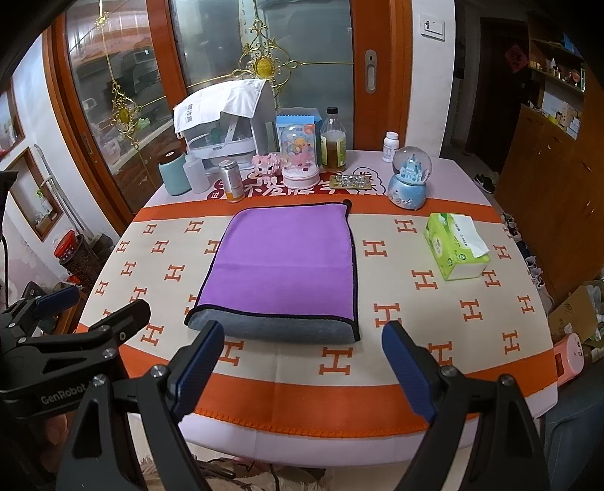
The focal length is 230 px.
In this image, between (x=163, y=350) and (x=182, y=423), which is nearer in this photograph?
(x=182, y=423)

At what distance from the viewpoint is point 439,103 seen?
56.9 cm

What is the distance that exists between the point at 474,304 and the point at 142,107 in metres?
1.313

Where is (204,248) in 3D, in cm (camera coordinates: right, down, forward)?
(-22.7, -2.6, 49.9)

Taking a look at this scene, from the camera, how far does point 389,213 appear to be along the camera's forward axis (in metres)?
0.523

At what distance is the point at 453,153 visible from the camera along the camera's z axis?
2.376 metres

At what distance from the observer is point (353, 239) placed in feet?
1.535

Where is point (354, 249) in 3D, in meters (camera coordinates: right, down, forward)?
(0.102, -0.022, 0.455)

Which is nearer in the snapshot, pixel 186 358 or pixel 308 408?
pixel 186 358

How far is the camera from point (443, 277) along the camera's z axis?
0.394 meters

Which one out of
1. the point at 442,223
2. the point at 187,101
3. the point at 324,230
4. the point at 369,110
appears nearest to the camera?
the point at 442,223

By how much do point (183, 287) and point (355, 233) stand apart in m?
0.383

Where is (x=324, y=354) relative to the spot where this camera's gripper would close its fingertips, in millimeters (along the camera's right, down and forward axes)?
(32, 108, 205)

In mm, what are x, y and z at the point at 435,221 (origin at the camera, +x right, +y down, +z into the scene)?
(269, -77, 412)

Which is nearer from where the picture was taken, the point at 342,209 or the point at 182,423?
the point at 182,423

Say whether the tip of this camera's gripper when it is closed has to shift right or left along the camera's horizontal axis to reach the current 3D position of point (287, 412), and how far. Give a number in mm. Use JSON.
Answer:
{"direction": "left", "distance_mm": 23}

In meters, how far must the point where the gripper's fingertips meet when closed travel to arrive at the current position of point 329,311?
0.254

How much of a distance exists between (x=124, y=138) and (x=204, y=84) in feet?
1.788

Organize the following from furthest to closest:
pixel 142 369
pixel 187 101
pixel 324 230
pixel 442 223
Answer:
pixel 187 101 > pixel 324 230 > pixel 442 223 > pixel 142 369

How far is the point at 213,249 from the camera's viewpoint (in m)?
0.493

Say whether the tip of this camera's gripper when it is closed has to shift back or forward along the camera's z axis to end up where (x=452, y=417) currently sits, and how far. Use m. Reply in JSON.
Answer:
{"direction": "back", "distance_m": 0.078}

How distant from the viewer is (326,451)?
0.776ft

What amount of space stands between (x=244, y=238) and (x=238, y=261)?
6.4 centimetres

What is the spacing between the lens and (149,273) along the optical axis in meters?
0.465

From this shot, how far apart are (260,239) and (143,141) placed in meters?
0.895

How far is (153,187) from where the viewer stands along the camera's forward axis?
39.96 inches

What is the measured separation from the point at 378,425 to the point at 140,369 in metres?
0.417
